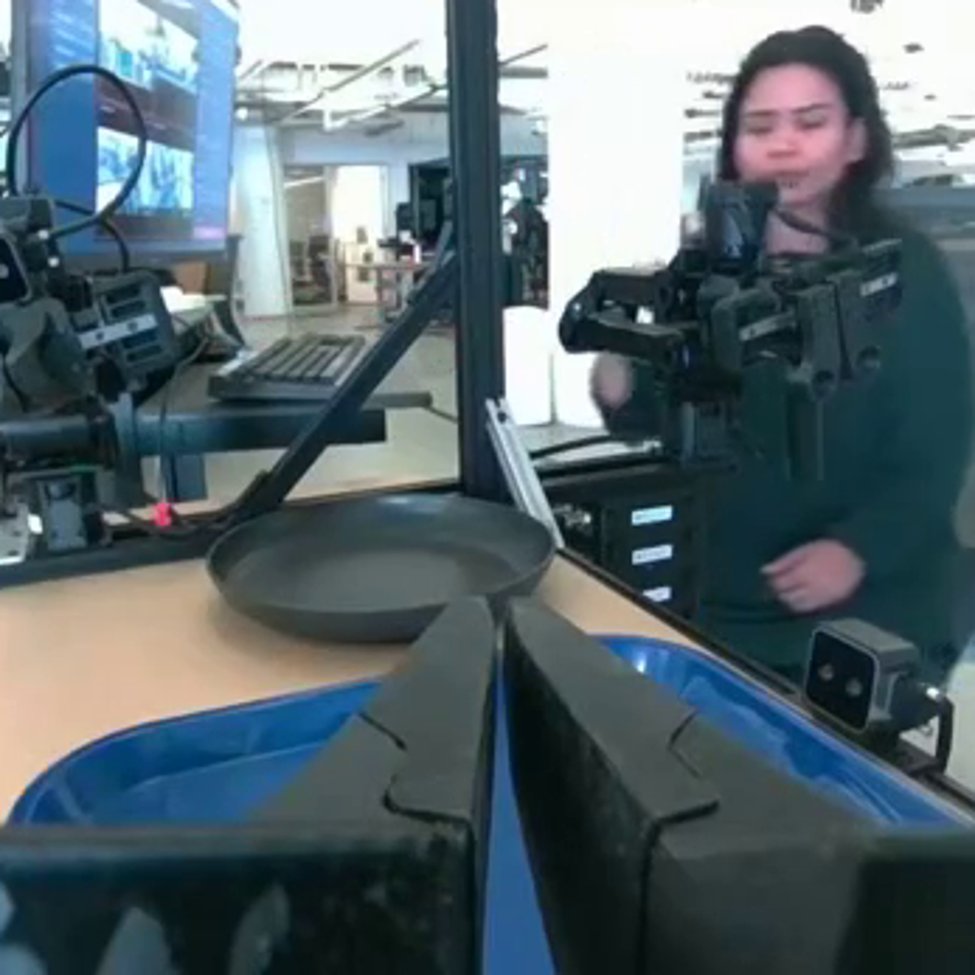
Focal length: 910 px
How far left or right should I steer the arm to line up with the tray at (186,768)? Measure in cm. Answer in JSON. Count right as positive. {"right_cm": -12.7}
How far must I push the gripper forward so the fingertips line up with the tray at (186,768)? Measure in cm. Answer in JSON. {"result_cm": 28.7}
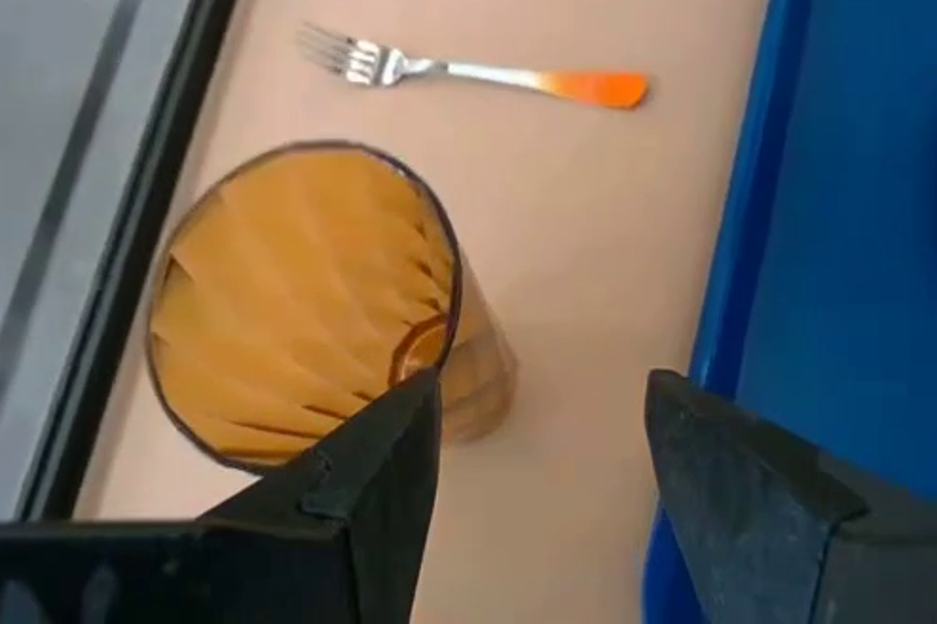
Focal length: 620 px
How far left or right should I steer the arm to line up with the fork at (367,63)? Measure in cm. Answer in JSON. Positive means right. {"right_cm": -8.9}
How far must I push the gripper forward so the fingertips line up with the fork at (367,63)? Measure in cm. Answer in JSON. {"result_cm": 31.7}
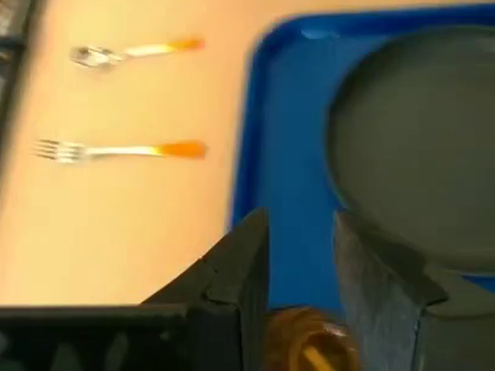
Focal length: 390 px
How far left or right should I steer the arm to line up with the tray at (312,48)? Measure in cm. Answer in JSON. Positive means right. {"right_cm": 4.5}
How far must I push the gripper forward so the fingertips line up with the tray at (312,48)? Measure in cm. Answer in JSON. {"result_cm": 39.5}
